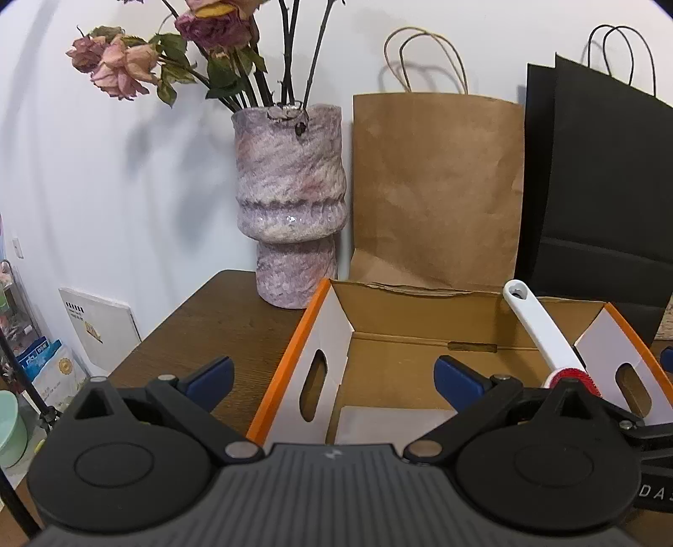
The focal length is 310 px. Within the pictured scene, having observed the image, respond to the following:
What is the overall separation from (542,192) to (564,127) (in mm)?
77

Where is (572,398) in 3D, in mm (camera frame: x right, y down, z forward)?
(78, 39, 76)

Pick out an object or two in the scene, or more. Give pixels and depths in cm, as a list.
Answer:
- pale plastic container [390,423]: 19.3 cm
- cardboard box [404,345]: 32.5 cm
- lint brush [541,332]: 23.1 cm

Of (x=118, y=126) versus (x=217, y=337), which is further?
(x=118, y=126)

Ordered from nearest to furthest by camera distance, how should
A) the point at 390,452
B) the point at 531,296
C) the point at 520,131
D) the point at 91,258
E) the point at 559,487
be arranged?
the point at 559,487, the point at 390,452, the point at 531,296, the point at 520,131, the point at 91,258

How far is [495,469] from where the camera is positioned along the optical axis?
0.048 metres

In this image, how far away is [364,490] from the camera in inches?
1.87

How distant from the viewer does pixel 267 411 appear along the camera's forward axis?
0.166m

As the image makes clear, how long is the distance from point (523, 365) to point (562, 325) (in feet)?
0.221

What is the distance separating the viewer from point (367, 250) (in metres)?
0.399

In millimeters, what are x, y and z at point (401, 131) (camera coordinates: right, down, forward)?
(75, -172, 326)

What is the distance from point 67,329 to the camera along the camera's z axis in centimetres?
87.0

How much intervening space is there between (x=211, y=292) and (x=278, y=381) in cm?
29.0

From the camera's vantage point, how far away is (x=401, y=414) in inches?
7.83

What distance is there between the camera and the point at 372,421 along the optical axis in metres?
0.195

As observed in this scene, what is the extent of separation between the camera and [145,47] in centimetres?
19.9

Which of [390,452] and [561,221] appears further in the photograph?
[561,221]

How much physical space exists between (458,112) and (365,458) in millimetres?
349
